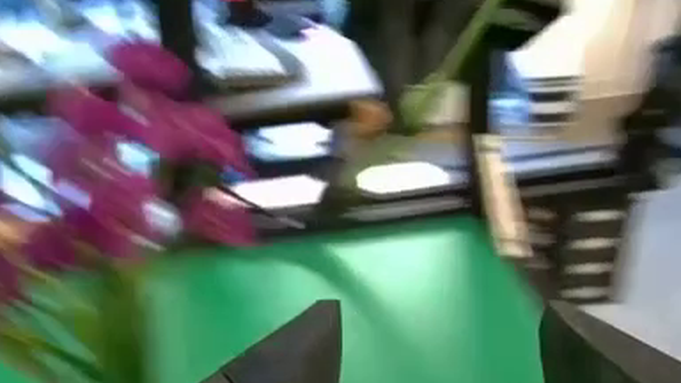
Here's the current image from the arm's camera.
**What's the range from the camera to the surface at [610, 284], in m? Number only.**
0.816

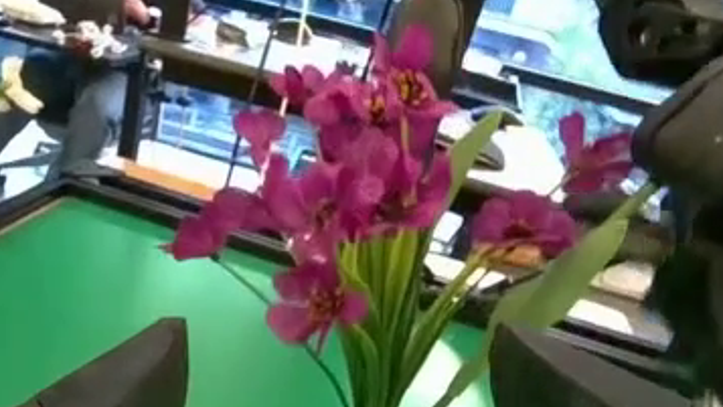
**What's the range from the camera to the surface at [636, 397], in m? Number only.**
0.082

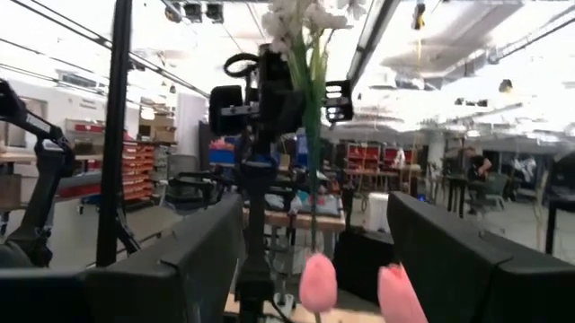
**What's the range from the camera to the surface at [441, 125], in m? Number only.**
5.126

